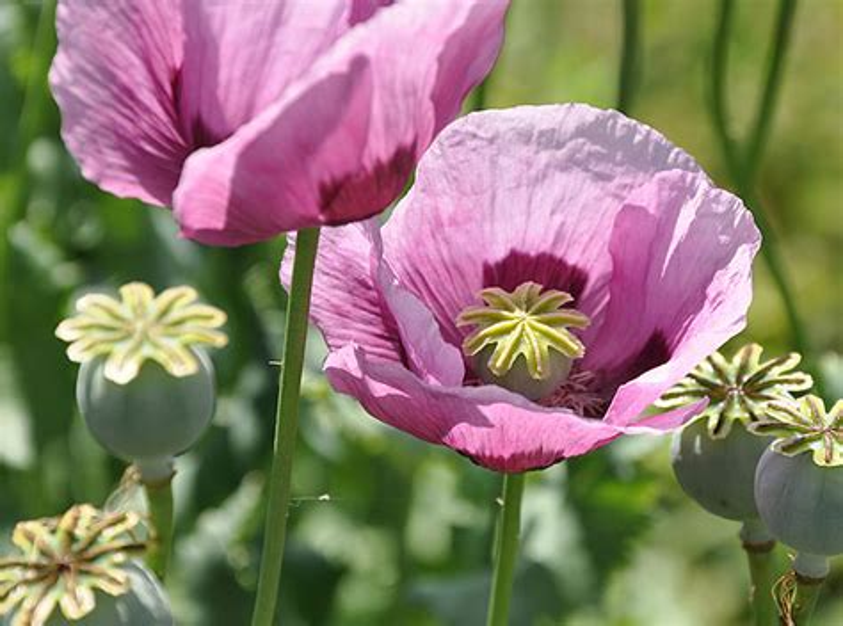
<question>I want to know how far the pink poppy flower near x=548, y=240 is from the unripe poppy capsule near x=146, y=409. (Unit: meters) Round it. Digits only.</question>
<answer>0.10</answer>
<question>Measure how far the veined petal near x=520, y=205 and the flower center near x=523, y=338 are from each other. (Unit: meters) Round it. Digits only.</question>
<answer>0.04</answer>
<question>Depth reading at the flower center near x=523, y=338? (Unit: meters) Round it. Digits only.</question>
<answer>0.67</answer>
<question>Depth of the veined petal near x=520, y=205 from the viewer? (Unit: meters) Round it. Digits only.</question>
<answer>0.69</answer>
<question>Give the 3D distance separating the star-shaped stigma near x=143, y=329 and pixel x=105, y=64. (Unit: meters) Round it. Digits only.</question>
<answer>0.07</answer>
